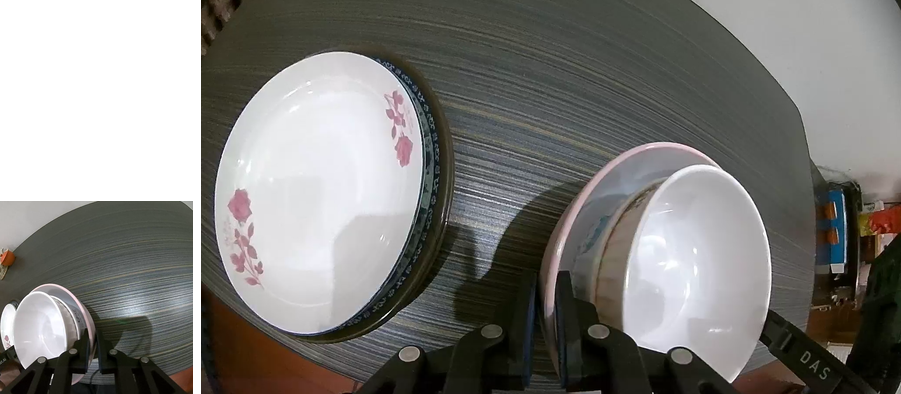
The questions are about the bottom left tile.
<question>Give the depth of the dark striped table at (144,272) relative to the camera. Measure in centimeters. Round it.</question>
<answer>Approximately 16 cm.</answer>
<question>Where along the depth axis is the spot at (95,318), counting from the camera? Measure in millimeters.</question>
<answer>Approximately 165 mm.</answer>
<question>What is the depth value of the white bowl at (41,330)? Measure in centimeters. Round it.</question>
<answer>Approximately 14 cm.</answer>
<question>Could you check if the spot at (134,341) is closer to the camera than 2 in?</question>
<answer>No.</answer>
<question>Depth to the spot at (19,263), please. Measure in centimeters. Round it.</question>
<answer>Approximately 30 cm.</answer>
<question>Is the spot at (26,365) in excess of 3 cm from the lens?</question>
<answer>Yes.</answer>
